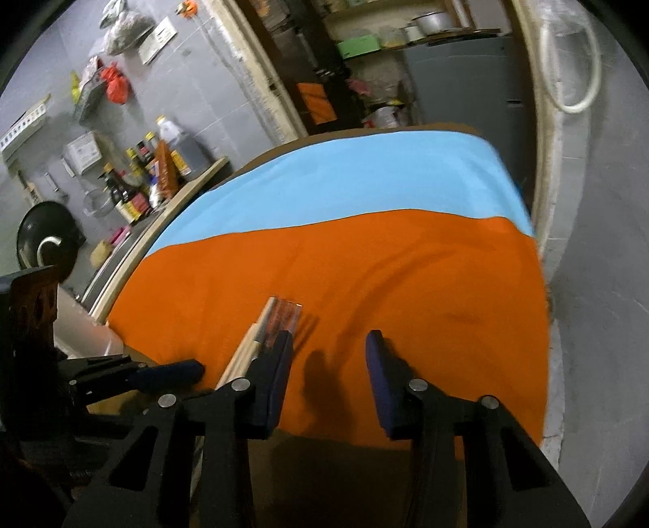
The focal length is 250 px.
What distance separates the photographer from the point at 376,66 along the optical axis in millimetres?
1268

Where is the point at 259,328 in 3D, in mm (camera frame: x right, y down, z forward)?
(-39, 32, 140)

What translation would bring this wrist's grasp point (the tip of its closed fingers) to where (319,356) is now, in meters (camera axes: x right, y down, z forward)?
(-0.005, 0.008, 0.000)

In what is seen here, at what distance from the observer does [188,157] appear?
0.62 metres

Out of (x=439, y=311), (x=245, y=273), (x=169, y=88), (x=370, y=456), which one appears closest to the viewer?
(x=370, y=456)

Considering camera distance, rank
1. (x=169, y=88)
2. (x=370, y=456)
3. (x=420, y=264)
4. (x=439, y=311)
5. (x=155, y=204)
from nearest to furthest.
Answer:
(x=370, y=456), (x=439, y=311), (x=420, y=264), (x=169, y=88), (x=155, y=204)

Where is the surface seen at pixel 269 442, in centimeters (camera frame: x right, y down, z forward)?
(-2.9, 8.5, 10.4)

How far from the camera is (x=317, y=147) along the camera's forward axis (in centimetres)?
28.9

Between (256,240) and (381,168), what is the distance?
13.3cm

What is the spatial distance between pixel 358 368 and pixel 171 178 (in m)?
0.80

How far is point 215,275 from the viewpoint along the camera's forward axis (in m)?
0.21

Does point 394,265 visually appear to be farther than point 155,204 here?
No

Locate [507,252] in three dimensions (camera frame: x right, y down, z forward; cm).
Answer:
(11.3, -1.4, 12.5)

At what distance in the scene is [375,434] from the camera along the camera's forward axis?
0.09m

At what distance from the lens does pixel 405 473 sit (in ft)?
0.25

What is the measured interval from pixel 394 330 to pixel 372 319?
1.4 centimetres

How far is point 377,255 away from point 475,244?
64 mm

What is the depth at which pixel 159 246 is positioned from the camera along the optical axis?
338mm

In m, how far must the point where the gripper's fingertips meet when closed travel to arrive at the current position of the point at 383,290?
0.04

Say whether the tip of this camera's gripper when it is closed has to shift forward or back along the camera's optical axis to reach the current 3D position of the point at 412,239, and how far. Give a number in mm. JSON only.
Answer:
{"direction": "forward", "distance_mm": 23}

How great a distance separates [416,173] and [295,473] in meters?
0.23

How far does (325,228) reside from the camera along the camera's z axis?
0.19m

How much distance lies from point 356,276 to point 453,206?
89 millimetres

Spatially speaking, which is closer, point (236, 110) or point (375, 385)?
point (375, 385)

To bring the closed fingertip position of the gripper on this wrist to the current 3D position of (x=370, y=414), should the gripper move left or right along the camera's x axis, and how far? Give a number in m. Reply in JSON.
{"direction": "right", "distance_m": 0.019}

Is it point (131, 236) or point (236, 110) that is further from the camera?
point (131, 236)

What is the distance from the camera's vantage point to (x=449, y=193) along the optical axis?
0.555 ft
